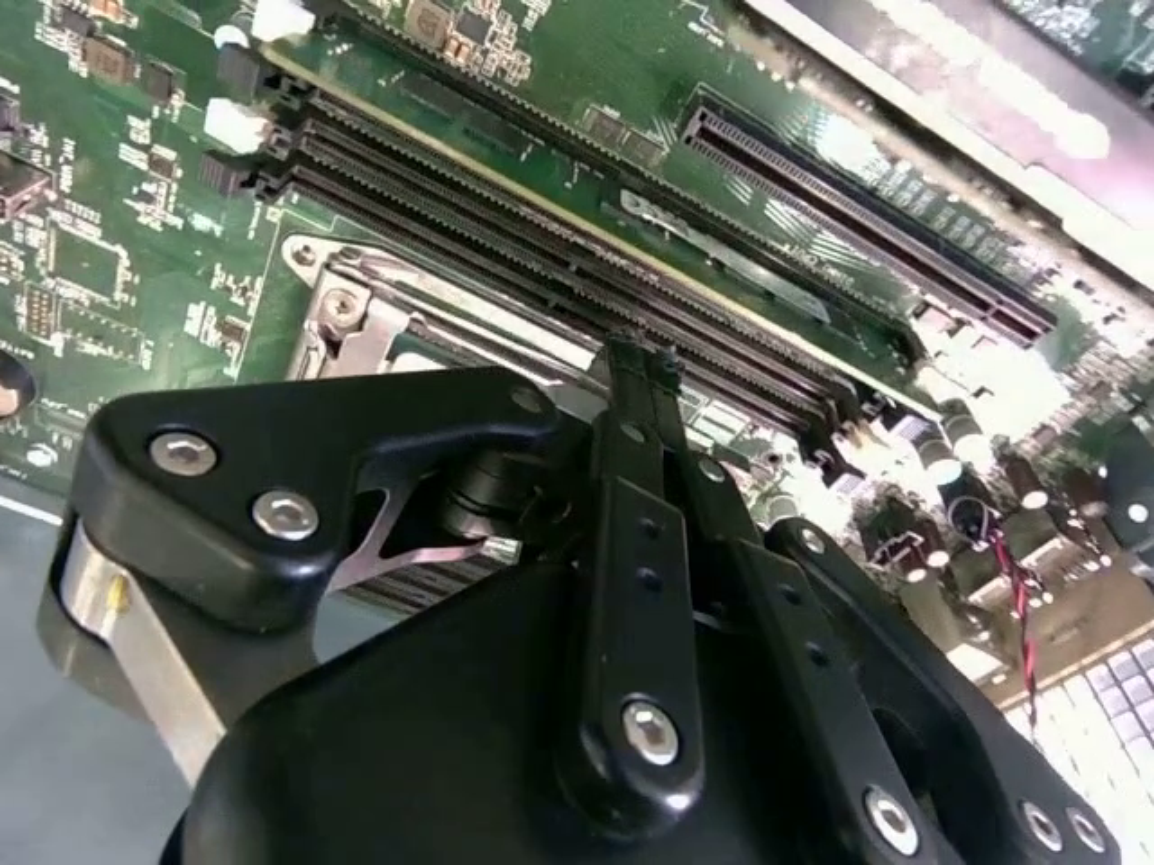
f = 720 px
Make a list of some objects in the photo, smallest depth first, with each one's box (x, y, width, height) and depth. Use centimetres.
1. green motherboard: [0, 0, 1154, 492], 16.6 cm
2. red and black wire: [990, 532, 49, 207], 17.4 cm

